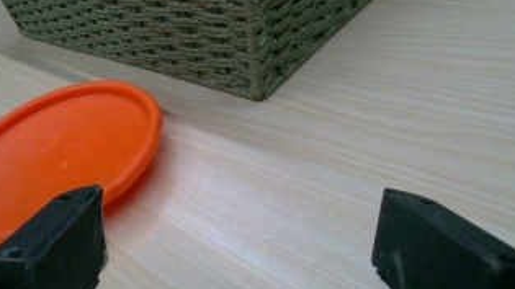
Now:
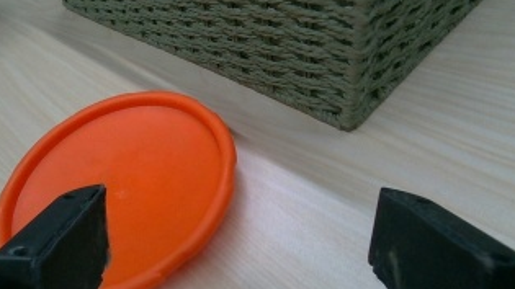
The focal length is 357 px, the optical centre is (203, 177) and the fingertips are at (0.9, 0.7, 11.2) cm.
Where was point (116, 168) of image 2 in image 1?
[61, 146]
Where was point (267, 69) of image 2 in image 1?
[191, 57]
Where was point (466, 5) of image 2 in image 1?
[349, 8]
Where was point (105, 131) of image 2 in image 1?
[51, 118]
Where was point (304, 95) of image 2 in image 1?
[222, 74]
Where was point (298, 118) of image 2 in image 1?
[219, 96]
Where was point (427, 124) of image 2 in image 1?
[321, 91]
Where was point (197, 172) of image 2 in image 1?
[131, 139]
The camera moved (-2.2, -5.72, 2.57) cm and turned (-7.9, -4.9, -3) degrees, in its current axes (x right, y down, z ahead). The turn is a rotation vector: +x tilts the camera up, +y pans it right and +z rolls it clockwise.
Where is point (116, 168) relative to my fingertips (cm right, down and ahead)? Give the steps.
Same point in image 1: (61, 146)
Lens distortion: small
Without the rotation = (61, 146) rotated by (7.9, 4.9, 3) degrees = (96, 91)
Parallax in y = 91 − 168 = -77 px
Pixels from centre = 91 − 177 = -86 px
Depth = (focal length × move down − pixels from centre × move ahead) / parallax = (357 × (-5.72) − (-86) × 2.57) / (-77) = (-2042.04 − (-221.02)) / (-77) = -1821.02 / (-77) = 23.6 cm
Right of the camera = (x − centre x) × depth / focal length = (116 − 203) × 23.6 / 357 = -5.8 cm
Down from the camera = (y − centre y) × depth / focal length = (168 − 177) × 23.6 / 357 = -0.6 cm
From the fingertips = (right, down, depth) − fingertips = (-5.8, -0.6, 23.6) − (0.9, 0.7, 11.2) = (-6.7, -1.3, 12.4) cm
Between the fingers? no
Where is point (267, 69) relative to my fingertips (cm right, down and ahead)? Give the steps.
Same point in image 1: (191, 57)
Lens distortion: small
Without the rotation = (191, 57) rotated by (7.9, 4.9, 3) degrees = (230, -1)
Parallax in y = -1 − 69 = -70 px
Pixels from centre = -1 − 177 = -178 px
Depth = (focal length × move down − pixels from centre × move ahead) / parallax = (357 × (-5.72) − (-178) × 2.57) / (-70) = (-2042.04 − (-457.46)) / (-70) = -1584.58 / (-70) = 22.6 cm
Right of the camera = (x − centre x) × depth / focal length = (267 − 203) × 22.6 / 357 = 4.1 cm
Down from the camera = (y − centre y) × depth / focal length = (69 − 177) × 22.6 / 357 = -6.8 cm
From the fingertips = (right, down, depth) − fingertips = (4.1, -6.8, 22.6) − (0.9, 0.7, 11.2) = (3.2, -7.5, 11.4) cm
Between the fingers? no
